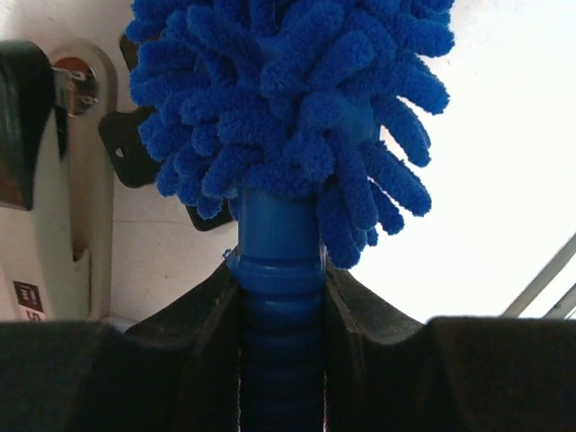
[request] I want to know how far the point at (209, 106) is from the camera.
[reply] 9.7 centimetres, roughly.
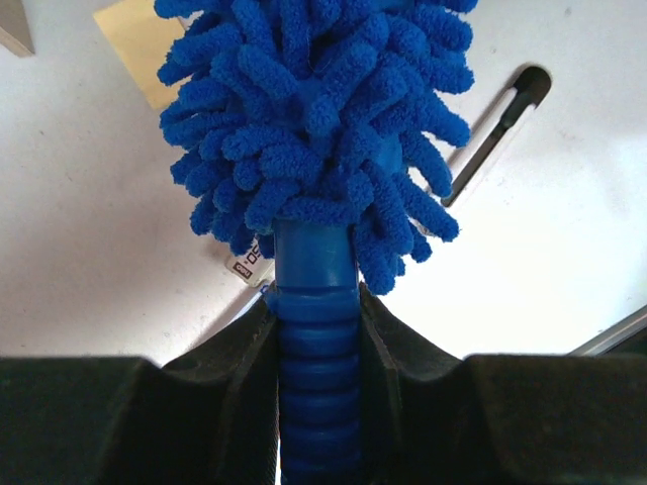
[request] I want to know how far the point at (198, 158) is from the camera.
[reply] 11.7 centimetres, roughly.
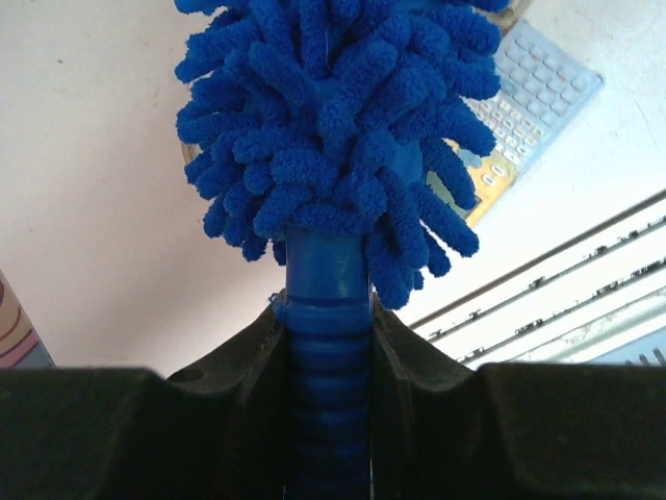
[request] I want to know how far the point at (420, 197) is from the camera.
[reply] 11.0 centimetres, roughly.
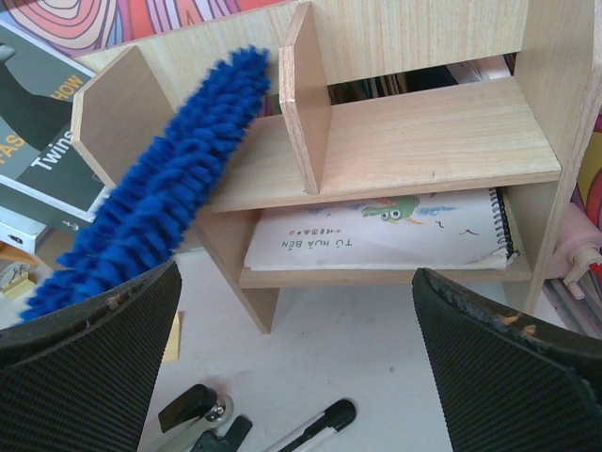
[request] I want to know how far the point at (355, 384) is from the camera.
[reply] 44.7 centimetres, roughly.
